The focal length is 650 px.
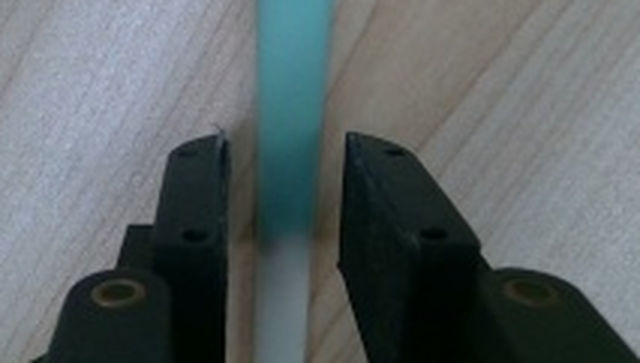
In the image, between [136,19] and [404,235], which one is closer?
[404,235]

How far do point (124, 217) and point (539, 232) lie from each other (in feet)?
0.241

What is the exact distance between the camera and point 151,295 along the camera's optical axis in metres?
0.068

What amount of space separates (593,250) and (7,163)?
0.346 feet

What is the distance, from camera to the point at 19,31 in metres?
0.106

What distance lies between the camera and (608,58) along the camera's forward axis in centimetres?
11.7

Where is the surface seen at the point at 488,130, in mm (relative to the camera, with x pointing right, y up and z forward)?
(28, 9, 118)

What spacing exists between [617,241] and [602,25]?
38 millimetres

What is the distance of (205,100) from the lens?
11.2 cm

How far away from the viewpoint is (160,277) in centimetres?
7.1

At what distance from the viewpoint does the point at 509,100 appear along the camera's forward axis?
117 mm

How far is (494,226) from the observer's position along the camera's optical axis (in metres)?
0.121

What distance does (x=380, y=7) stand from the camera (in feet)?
0.367

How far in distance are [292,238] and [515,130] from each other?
0.045 m

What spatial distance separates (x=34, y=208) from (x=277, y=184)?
4.8cm

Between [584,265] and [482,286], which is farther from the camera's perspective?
[584,265]

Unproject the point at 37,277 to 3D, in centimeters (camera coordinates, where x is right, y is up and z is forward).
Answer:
(-5.2, -1.8, 11.6)

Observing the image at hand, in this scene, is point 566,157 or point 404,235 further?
point 566,157

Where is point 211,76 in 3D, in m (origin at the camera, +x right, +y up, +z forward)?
(-0.019, 0.018, 0.111)

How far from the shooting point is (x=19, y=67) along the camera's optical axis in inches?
4.24

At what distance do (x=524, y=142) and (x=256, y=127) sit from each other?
4.7 cm
